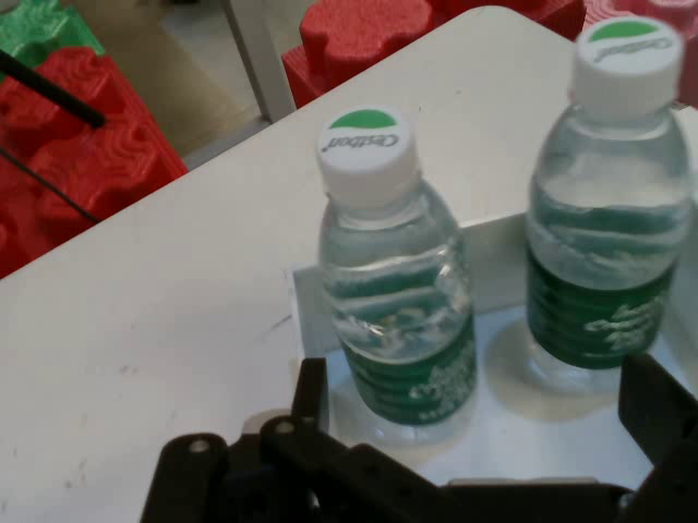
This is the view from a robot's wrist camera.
Prompt: Could you say which is larger in real life, the white-and-green cap at (366, 151) or the bottle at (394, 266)?
Response: bottle

Prompt: Image-space vertical direction of the white-and-green cap at (366, 151) relative to the bottle: up or down?
Response: up

